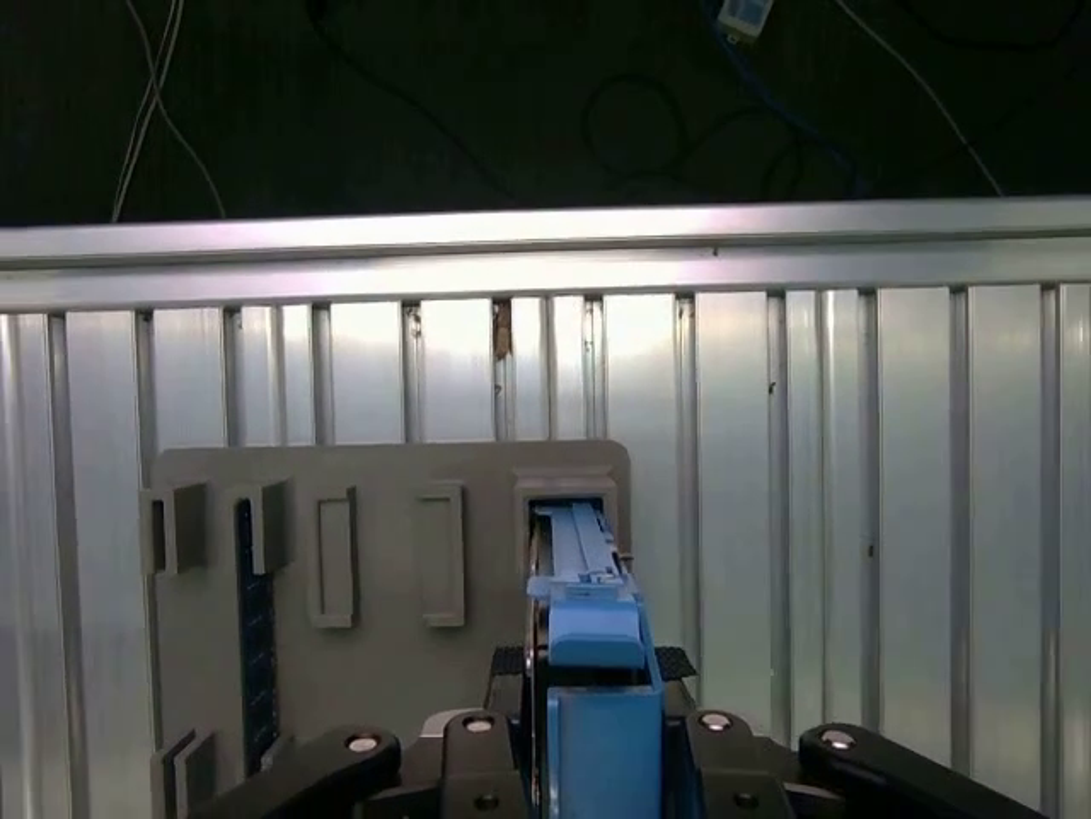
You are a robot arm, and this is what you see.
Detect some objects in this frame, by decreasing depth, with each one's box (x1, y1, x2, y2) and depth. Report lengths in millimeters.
gray plastic board: [141, 440, 631, 816]; 292 mm
dark blue strip: [235, 500, 280, 776]; 277 mm

